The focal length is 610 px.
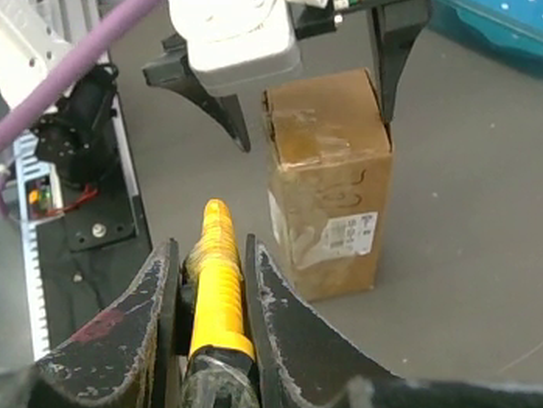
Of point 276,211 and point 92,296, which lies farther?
point 92,296

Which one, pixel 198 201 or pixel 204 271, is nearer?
pixel 204 271

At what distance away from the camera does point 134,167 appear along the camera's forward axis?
664 millimetres

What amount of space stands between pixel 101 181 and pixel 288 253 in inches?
10.02

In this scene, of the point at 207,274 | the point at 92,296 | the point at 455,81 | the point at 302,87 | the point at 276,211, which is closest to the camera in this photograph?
the point at 207,274

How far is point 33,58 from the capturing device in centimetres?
48.5

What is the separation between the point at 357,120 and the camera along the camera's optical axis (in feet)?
1.278

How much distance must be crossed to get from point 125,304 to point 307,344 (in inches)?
1.29

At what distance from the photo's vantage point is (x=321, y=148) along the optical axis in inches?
14.99

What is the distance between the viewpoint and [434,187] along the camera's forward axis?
0.628 m

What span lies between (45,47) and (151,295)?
0.449m

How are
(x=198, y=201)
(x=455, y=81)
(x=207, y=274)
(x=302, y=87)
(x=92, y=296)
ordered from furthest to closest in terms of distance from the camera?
(x=455, y=81)
(x=198, y=201)
(x=92, y=296)
(x=302, y=87)
(x=207, y=274)

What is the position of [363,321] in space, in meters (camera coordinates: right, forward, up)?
(0.083, 0.568, -0.106)

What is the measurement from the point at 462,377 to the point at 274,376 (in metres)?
0.506

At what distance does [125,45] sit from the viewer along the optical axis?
29.57 inches

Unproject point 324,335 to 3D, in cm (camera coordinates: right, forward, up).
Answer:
(0.8, 9.1, -1.9)

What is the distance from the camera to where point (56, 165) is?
602 mm

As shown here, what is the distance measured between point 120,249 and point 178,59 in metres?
0.361

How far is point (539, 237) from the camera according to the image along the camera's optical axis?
0.595m

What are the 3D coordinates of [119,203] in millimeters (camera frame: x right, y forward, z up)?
(-160, 632, 1)

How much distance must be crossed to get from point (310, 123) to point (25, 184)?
1.316 feet

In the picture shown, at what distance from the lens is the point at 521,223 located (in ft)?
1.978

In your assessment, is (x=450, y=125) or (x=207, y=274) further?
(x=450, y=125)
